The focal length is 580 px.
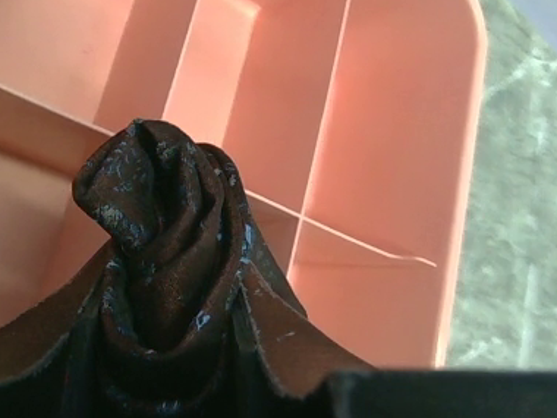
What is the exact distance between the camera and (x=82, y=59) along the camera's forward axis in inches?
8.73

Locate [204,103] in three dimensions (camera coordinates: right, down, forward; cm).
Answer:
(-3.4, -4.8, 25.8)

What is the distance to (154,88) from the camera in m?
0.20

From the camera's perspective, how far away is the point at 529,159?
1.416 feet

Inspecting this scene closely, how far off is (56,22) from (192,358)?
6.71 inches

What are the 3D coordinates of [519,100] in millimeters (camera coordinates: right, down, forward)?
(170, -78, 429)

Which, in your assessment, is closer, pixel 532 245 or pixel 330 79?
pixel 330 79

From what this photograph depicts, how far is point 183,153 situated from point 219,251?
22 millimetres

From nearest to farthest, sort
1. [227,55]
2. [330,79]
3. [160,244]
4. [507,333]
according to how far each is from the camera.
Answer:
[160,244] < [330,79] < [227,55] < [507,333]

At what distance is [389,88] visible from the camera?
0.26m

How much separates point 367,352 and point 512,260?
0.673 ft

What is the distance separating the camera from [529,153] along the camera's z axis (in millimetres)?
432

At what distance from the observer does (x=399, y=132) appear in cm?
26.0

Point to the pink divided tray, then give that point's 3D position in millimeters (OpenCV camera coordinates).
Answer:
(380,81), at (46, -58, 268)

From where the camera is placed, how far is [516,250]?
41.2 cm

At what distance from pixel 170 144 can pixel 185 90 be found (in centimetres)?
13.8

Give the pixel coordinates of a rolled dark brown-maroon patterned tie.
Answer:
[160, 220]

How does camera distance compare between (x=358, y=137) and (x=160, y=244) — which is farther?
(x=358, y=137)

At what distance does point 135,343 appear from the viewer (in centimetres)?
9.8
